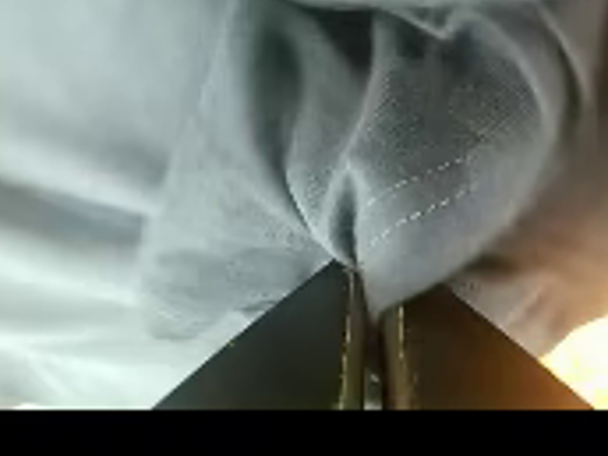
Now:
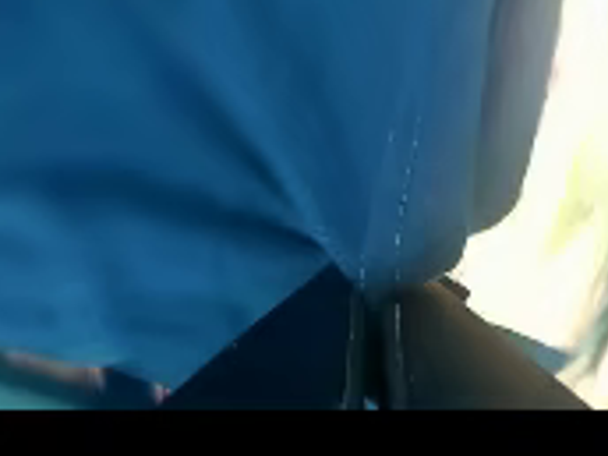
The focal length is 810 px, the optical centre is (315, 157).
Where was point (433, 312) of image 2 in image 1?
on the gripper
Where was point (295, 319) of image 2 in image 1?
on the gripper
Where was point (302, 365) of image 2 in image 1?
on the gripper
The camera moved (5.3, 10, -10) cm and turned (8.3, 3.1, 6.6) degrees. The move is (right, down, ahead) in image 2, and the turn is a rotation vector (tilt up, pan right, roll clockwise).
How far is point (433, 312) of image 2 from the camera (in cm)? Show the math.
In image 1: it moves with the camera, so can't triangulate
Depth: about 12.9 cm
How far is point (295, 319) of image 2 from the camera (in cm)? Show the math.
In image 1: it moves with the camera, so can't triangulate
Depth: about 12.6 cm
